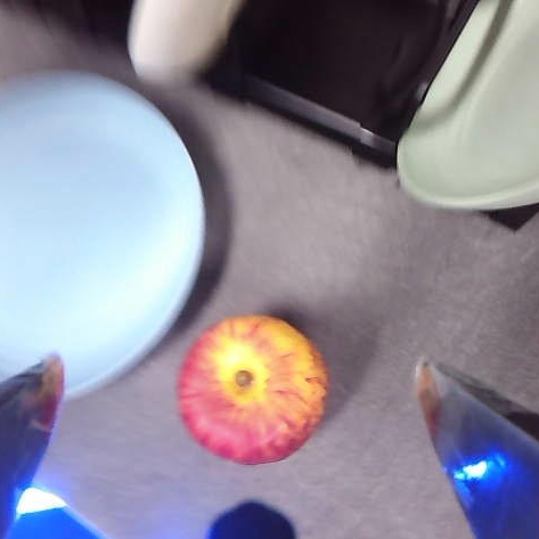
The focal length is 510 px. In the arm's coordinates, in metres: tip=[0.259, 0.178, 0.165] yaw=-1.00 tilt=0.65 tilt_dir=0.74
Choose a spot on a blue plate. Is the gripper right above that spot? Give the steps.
Blue plate: at (46, 222)
Going straight down, the gripper lands at: (267, 389)
Offset right in the image: about -0.148 m
Offset up in the image: about 0.107 m
Image right, in the arm's axes = (cos(yaw), sin(yaw)) = (cos(-1.00), sin(-1.00)) = (0.540, -0.841)
Image up, in the arm's axes = (-sin(yaw), cos(yaw)) = (0.841, 0.540)
Move = offset right * image right + offset up * image up = -0.148 * (0.540, -0.841) + 0.107 * (0.841, 0.540) = (0.010, 0.182) m
Goal = tip + move = (0.259, 0.178) + (0.010, 0.182) = (0.269, 0.360) m
Distance to move = sqrt(0.010^2 + 0.182^2) = 0.182 m
Lined up (within 0.02 m)? 0.182 >= 0.02, so no
